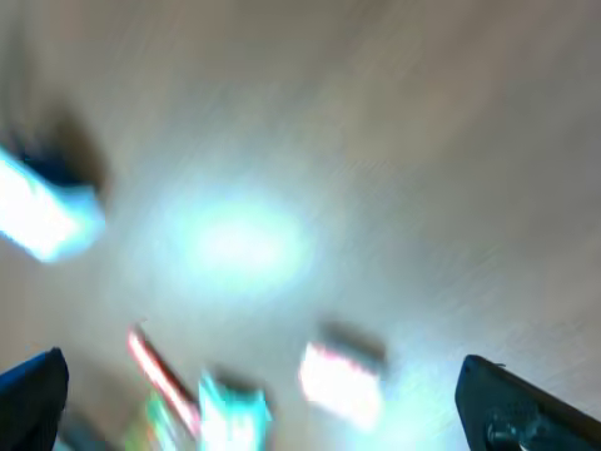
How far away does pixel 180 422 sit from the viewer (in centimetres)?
54.2

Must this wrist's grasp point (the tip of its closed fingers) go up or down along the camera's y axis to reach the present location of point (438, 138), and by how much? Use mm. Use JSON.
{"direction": "up", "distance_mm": 100}

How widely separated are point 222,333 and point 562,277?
329 mm

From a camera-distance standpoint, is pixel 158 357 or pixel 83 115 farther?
pixel 158 357

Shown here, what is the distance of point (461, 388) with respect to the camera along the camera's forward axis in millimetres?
97

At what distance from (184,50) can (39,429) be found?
36.0 centimetres

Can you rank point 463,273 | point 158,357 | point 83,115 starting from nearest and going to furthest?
point 463,273, point 83,115, point 158,357

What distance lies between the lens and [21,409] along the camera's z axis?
0.239ft

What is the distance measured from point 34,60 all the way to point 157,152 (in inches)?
7.69

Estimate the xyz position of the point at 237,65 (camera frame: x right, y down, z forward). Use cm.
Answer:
(-5.7, -14.1, 35.5)

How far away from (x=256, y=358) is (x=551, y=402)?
40.8cm

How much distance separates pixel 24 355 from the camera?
659mm

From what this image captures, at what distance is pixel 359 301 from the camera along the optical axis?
0.382m

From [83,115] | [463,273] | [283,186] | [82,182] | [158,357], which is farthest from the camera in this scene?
[158,357]

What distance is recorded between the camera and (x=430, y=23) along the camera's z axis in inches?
11.56

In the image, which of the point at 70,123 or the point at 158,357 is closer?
the point at 70,123

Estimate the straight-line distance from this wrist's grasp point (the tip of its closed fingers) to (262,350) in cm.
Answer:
36.7

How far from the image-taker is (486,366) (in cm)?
8.8

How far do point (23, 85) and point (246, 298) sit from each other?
37.4 centimetres

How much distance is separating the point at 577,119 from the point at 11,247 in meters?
0.693

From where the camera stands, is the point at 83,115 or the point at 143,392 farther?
the point at 143,392

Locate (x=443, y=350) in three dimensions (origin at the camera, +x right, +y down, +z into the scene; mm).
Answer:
(124, 109, 366)

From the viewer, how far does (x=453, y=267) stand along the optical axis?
341 mm

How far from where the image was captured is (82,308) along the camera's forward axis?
553 millimetres

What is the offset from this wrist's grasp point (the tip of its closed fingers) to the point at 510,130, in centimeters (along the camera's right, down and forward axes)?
(15.5, -10.1, 20.2)

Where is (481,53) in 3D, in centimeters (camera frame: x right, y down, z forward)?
(12.3, -11.8, 28.9)

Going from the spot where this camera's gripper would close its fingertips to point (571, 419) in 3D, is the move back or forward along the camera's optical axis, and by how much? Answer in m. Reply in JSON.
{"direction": "back", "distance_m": 0.026}
